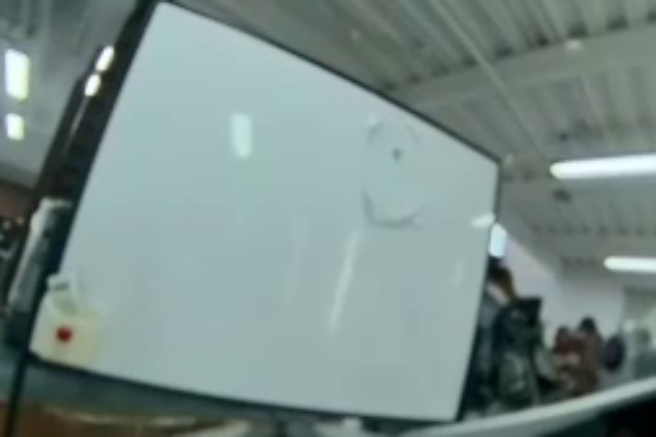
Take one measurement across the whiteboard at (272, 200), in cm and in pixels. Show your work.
Real size ≈ 91.4 cm
Edge pixels: (226, 403), (306, 57)
Apparent size = √((306 − 226)² + (403 − 57)²) = 355 px
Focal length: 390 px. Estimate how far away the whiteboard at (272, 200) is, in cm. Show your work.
Distance = focal length × real size / apparent size = 390 × 91.4 / 355 = 100.4 cm
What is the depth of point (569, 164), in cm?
276.2
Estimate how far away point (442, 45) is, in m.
2.407
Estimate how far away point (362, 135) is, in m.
1.064
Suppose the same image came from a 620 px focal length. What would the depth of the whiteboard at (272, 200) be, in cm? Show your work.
Distance = focal length × real size / apparent size = 620 × 91.4 / 355 = 159.6 cm
